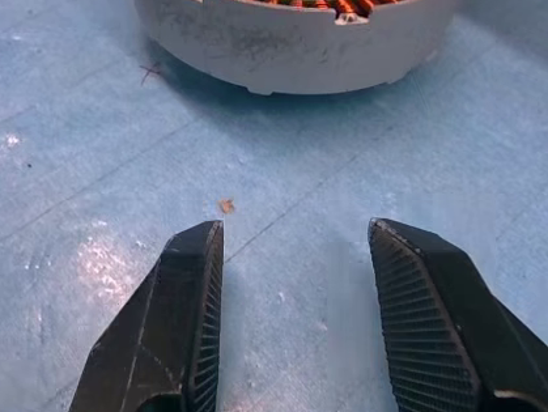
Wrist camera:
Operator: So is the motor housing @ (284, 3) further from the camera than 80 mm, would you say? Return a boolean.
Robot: True
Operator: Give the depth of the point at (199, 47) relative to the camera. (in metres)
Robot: That's 0.124 m.
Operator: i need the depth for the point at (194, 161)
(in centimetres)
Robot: That's 13.0 cm.
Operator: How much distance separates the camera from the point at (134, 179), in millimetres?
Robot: Its depth is about 126 mm.
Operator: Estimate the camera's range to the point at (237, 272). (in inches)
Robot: 4.6 in.
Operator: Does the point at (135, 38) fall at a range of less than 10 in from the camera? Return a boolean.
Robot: True
